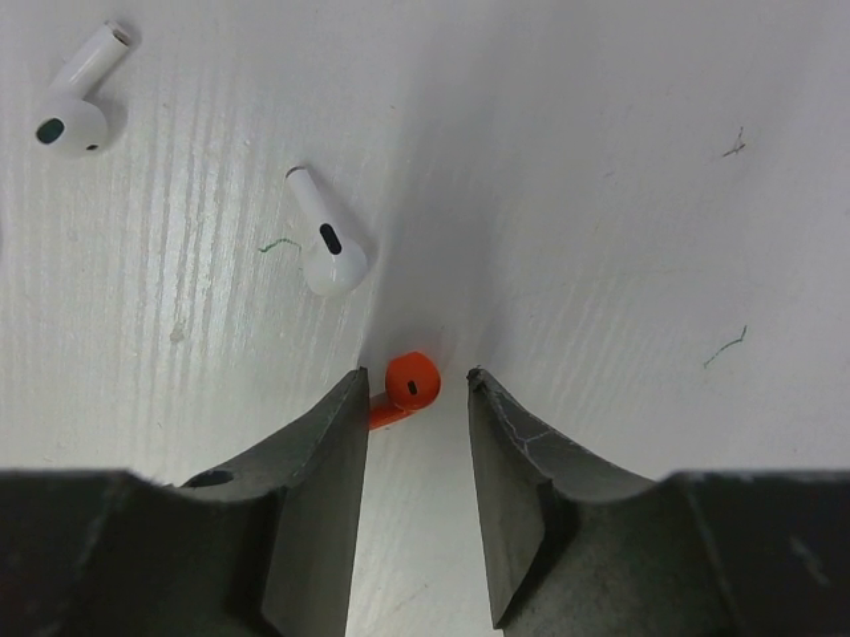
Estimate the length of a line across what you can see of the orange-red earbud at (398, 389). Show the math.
Actual span ≈ 1.5 cm
Edges: (388, 368), (410, 413)
Span in pixels = √((410 − 388)² + (413 − 368)²) = 50 px
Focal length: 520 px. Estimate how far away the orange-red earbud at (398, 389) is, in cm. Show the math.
Depth = focal length × actual span ÷ span in pixels = 520 × 1.5 ÷ 50 = 15.6 cm
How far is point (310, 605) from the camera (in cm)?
7.6
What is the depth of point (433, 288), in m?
0.145
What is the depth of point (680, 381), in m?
0.161
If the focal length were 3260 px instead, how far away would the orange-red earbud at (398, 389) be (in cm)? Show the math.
Depth = focal length × actual span ÷ span in pixels = 3260 × 1.5 ÷ 50 = 97.8 cm
